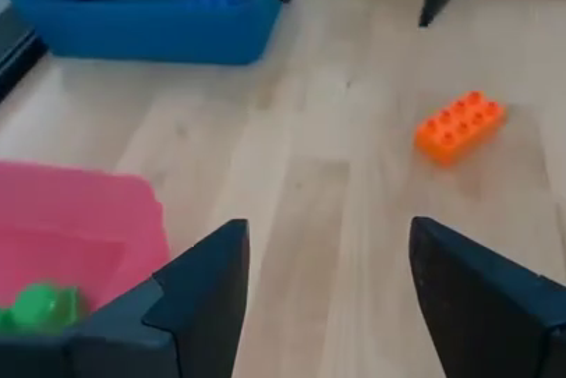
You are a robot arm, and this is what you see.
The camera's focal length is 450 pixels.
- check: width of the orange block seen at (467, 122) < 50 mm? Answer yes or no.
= Yes
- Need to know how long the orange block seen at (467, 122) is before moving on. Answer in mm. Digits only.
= 68
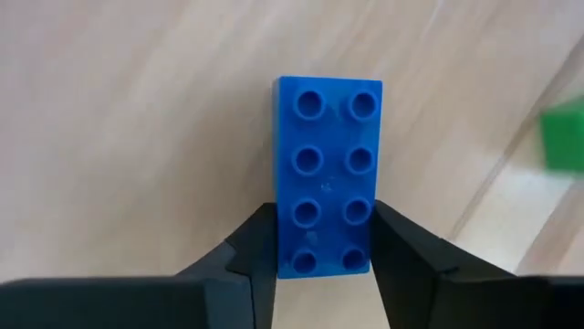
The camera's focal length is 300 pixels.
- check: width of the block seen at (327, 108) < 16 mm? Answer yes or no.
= No
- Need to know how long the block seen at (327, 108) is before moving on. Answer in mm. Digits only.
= 62
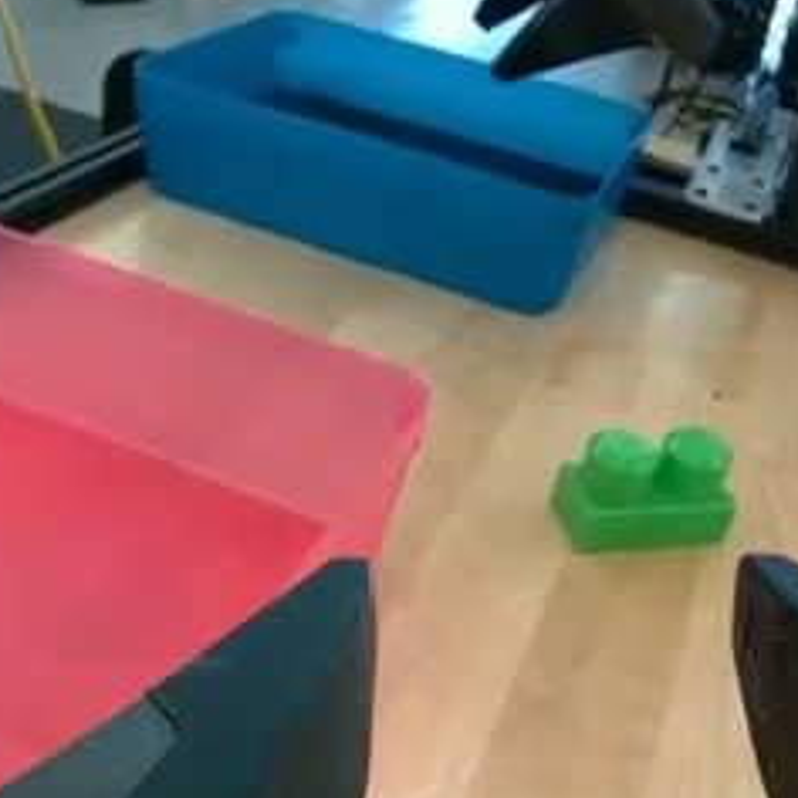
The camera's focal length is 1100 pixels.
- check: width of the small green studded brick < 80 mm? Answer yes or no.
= Yes
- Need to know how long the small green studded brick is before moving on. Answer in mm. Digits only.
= 64
